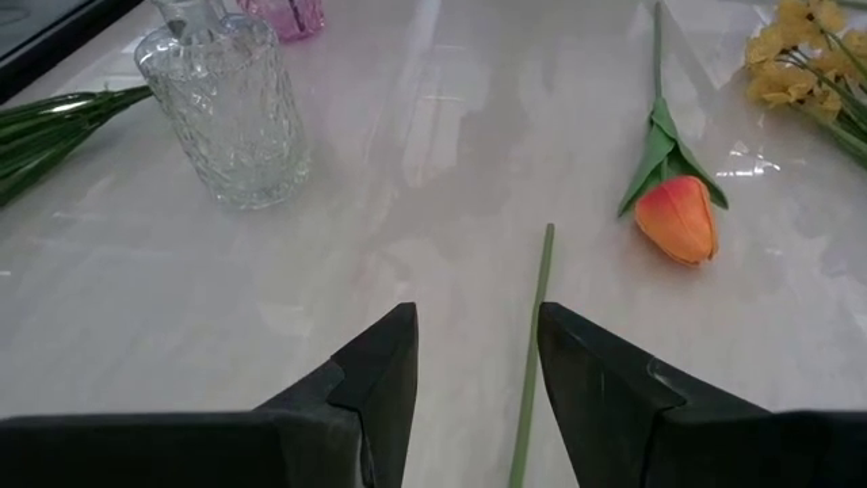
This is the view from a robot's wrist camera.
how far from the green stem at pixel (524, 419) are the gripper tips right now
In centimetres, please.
8.5
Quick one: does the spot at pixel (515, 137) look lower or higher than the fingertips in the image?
higher
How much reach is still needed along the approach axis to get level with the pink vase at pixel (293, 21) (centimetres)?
33.0
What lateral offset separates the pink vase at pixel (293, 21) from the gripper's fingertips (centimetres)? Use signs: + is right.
-13.7
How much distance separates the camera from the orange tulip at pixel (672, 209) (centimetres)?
20.9
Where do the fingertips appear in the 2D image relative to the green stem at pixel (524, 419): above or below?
above
